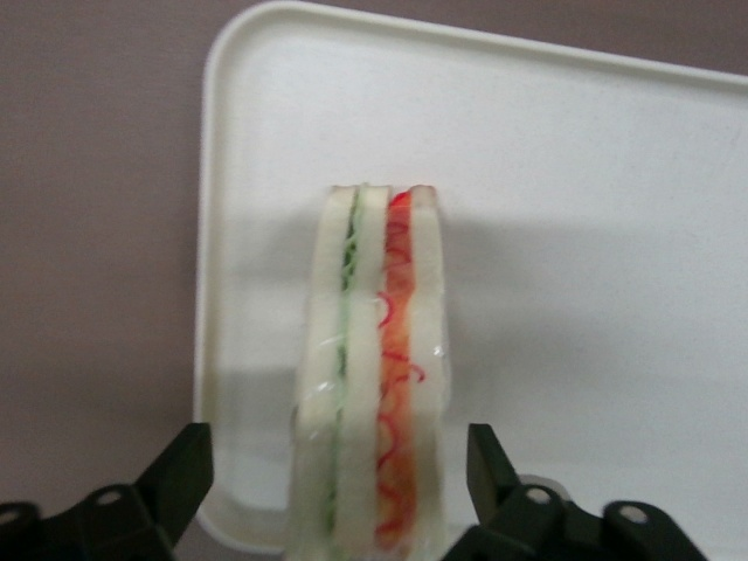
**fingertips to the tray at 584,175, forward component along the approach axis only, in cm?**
6.0 cm

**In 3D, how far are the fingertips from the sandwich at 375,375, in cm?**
2.9 cm

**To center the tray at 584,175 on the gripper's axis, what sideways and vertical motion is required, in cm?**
10.8 cm to the right; 9.5 cm up

